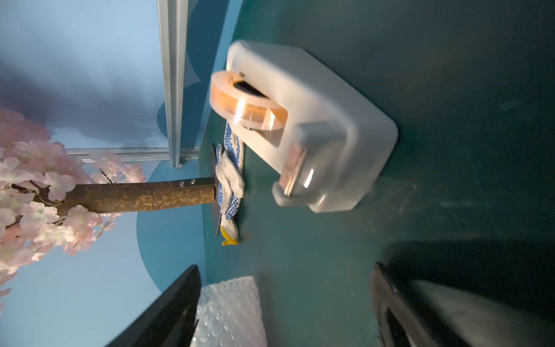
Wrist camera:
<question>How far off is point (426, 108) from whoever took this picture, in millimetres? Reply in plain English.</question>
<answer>In camera coordinates, point (426, 108) has a depth of 78 millimetres.</answer>
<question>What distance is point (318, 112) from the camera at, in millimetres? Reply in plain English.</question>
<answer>From the lens, point (318, 112) is about 89 millimetres away.</answer>
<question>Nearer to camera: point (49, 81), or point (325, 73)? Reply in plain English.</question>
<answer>Depth-wise, of point (49, 81) and point (325, 73), the nearer is point (325, 73).</answer>
